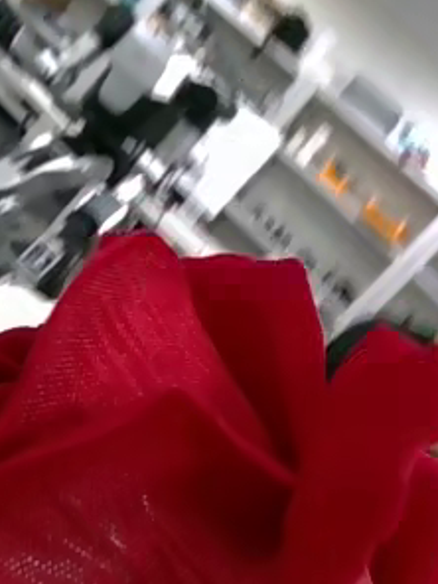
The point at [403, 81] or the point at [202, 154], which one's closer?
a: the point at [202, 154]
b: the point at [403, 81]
a: the point at [202, 154]

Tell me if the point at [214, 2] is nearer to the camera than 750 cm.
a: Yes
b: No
a: Yes

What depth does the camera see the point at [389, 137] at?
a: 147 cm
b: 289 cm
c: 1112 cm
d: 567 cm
d: 567 cm

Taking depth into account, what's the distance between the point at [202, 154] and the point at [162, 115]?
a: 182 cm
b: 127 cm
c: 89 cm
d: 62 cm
c: 89 cm

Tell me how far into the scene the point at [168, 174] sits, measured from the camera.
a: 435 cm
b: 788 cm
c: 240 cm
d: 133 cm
c: 240 cm

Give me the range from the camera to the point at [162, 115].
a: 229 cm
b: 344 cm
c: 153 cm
a: 229 cm

